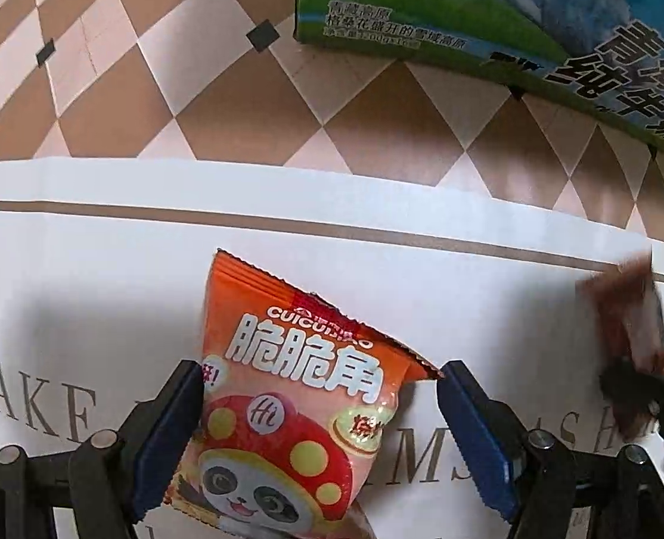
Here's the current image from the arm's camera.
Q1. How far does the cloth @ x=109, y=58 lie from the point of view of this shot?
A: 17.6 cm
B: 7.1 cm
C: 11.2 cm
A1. C

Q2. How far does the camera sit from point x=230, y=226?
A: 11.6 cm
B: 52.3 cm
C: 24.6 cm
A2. A

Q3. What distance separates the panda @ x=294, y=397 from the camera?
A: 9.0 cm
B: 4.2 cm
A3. A

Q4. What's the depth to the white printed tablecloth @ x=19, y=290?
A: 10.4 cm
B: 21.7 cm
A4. A

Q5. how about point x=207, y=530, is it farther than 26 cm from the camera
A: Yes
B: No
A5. B

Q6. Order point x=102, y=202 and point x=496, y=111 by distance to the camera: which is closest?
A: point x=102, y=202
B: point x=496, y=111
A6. A

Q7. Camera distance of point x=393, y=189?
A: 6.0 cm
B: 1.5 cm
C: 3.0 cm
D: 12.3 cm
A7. D

